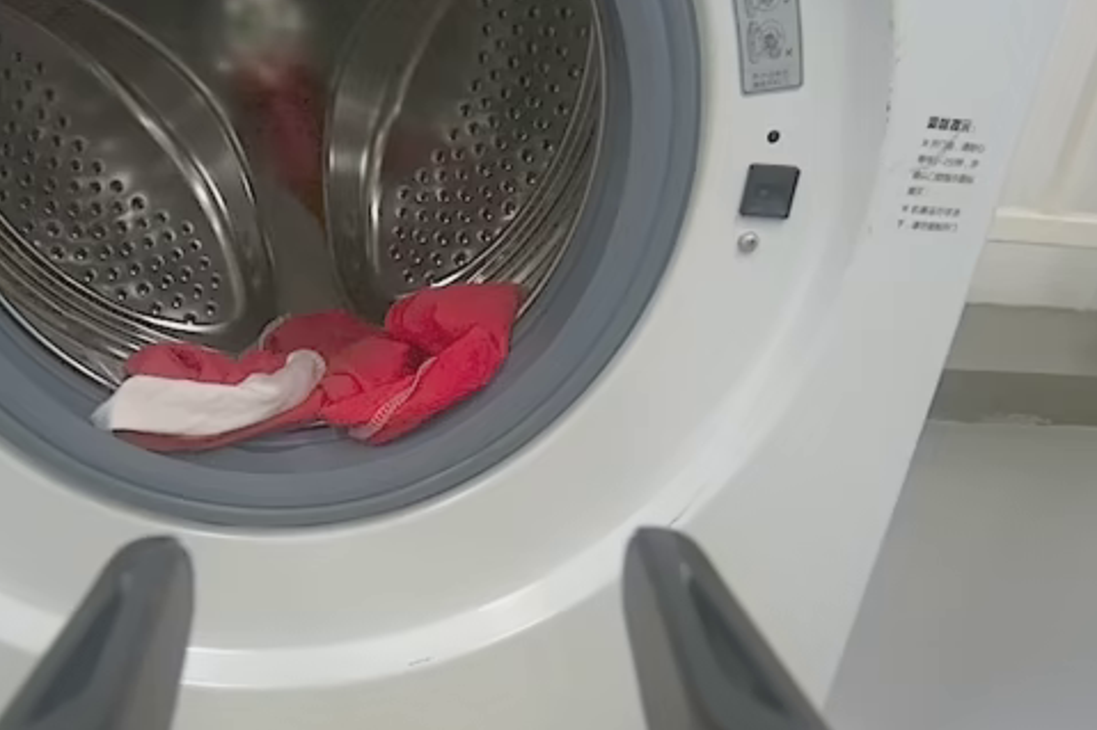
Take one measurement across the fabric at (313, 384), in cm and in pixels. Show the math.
Physical span ≈ 18.2 cm
Edges: (107, 426), (506, 346)
Span in pixels = sqrt((506 - 107)^2 + (426 - 346)^2) = 407 px
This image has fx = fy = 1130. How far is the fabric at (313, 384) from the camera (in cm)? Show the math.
Depth = focal length * physical span / span in pixels = 1130 * 18.2 / 407 = 50.5 cm
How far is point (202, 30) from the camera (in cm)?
76.9
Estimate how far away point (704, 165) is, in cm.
45.2
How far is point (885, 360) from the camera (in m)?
0.478
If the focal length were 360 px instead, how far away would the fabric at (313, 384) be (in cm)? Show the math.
Depth = focal length * physical span / span in pixels = 360 * 18.2 / 407 = 16.1 cm
